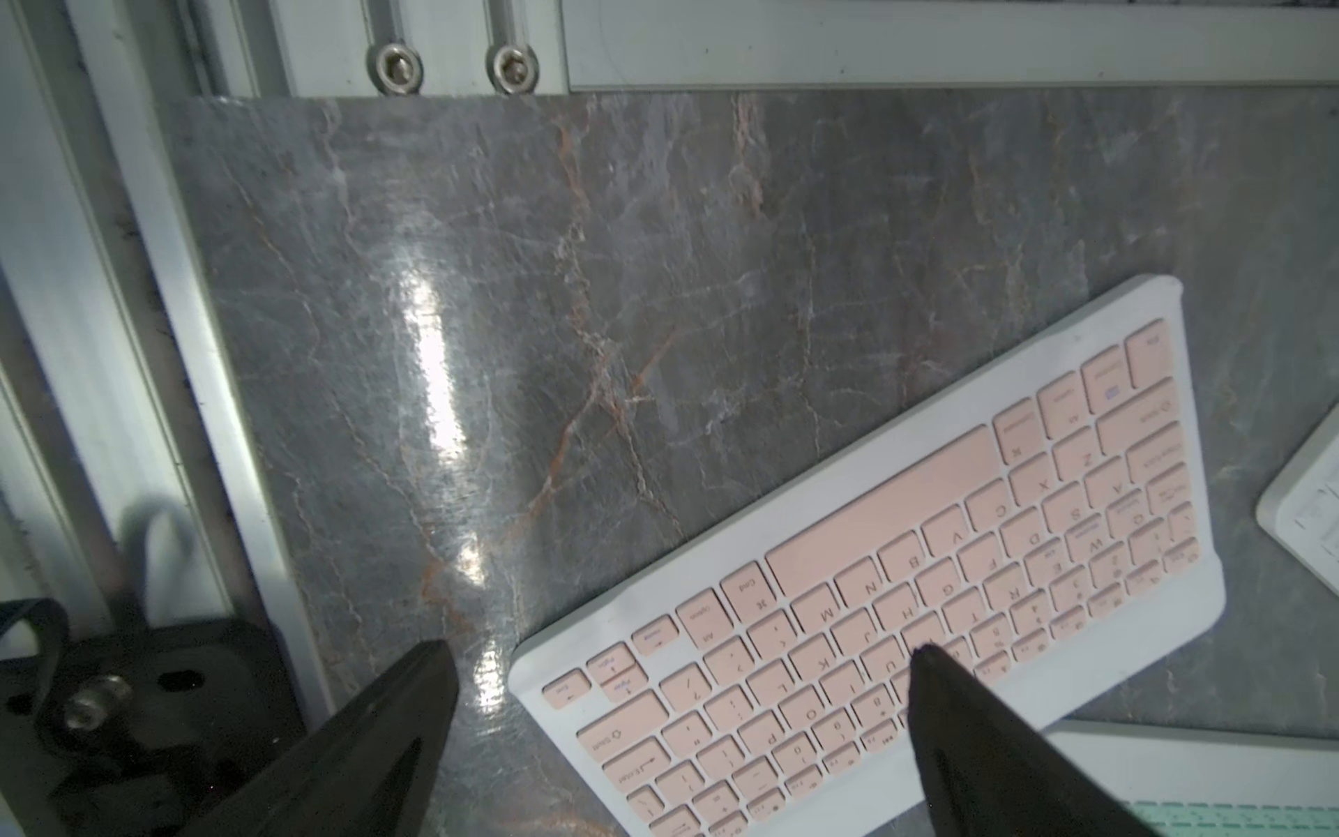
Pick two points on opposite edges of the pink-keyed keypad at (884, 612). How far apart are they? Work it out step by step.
Physical size ~ 23.3 cm
Opposite edges: (609, 779), (1186, 431)
Size in the image = sqrt((1186 - 609)**2 + (779 - 431)**2) = 674 px
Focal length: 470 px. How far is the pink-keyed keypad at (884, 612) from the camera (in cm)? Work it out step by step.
Distance from the camera = focal length * physical size / size in the image = 470 * 23.3 / 674 = 16.2 cm
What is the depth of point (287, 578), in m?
0.132
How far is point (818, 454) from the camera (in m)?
0.148
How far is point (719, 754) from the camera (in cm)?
16.9
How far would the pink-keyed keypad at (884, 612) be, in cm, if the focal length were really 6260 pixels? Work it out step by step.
Distance from the camera = focal length * physical size / size in the image = 6260 * 23.3 / 674 = 216.4 cm
